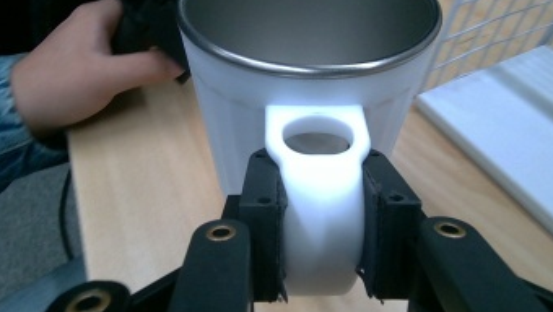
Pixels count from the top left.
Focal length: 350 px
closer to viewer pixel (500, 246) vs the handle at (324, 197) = handle at (324, 197)
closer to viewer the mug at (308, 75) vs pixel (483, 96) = mug at (308, 75)
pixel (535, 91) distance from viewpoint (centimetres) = 27
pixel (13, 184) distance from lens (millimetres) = 1051
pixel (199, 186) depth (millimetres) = 238
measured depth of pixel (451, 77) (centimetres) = 31
